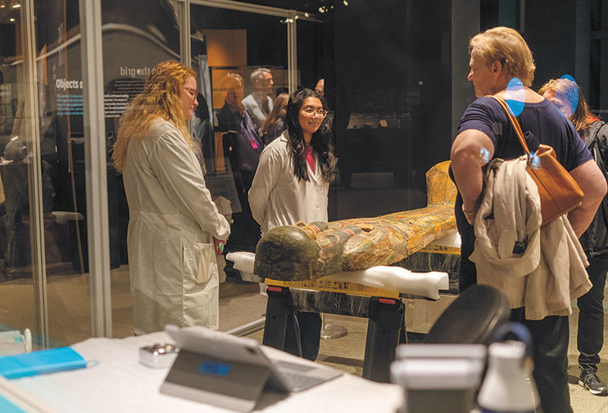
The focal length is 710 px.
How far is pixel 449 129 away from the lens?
2730 millimetres

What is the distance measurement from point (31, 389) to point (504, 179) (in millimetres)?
1550

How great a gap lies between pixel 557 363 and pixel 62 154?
2.15 metres

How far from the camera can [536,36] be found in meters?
2.24

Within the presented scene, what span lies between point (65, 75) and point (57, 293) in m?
1.06

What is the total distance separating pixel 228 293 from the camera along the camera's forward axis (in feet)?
12.4

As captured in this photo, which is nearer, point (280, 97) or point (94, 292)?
point (94, 292)

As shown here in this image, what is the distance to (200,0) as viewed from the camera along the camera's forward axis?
3.73 m

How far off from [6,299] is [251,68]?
1.83 metres

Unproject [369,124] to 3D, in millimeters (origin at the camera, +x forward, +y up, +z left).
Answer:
(3407, 398, -319)

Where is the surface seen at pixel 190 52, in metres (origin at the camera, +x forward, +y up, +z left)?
(3.57, 0.78, 0.57)

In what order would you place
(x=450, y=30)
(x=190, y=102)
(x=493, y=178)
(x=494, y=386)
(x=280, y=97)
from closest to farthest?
1. (x=494, y=386)
2. (x=493, y=178)
3. (x=450, y=30)
4. (x=190, y=102)
5. (x=280, y=97)

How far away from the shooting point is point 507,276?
2.18 meters

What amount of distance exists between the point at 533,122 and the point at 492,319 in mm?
874

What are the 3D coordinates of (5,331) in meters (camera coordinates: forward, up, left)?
(3.30, -0.58, 1.40)

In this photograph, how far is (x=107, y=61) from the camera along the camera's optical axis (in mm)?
2723

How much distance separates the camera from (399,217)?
10.2 feet

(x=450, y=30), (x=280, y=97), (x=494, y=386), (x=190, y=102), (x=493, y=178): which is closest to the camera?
(x=494, y=386)

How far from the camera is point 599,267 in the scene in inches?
114

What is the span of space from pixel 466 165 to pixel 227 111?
6.86ft

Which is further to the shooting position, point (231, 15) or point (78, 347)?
point (231, 15)

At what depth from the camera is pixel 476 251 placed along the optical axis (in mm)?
2223

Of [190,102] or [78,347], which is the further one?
[190,102]
